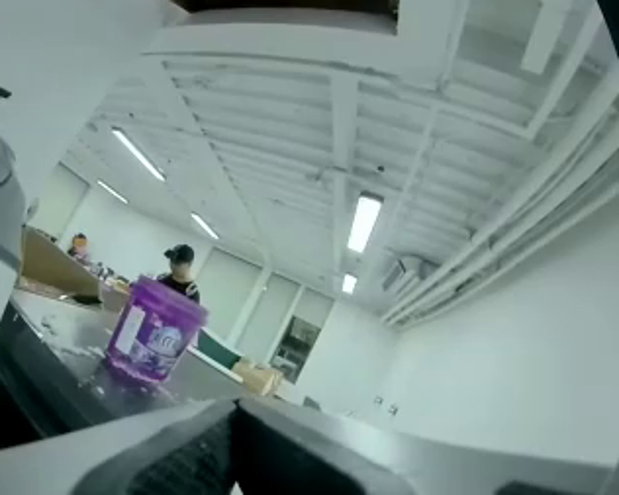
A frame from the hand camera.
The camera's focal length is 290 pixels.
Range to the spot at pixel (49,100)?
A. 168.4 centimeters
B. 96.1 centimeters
B
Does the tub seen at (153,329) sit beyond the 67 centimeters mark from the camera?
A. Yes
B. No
B
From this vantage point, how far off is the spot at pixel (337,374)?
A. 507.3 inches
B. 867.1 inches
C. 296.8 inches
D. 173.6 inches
D
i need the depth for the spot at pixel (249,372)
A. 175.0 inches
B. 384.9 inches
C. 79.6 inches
A
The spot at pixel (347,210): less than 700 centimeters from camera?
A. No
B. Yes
B
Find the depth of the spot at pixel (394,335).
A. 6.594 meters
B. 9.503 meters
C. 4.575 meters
C
